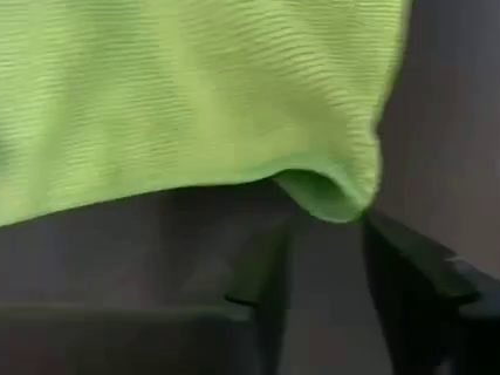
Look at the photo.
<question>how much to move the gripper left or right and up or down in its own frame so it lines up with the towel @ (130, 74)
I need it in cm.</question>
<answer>Move the gripper 6.2 cm left and 4.2 cm up.</answer>
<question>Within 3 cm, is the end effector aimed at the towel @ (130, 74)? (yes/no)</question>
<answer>no</answer>
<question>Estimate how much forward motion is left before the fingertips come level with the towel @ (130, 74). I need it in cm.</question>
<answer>2.6 cm from the fingertips.</answer>
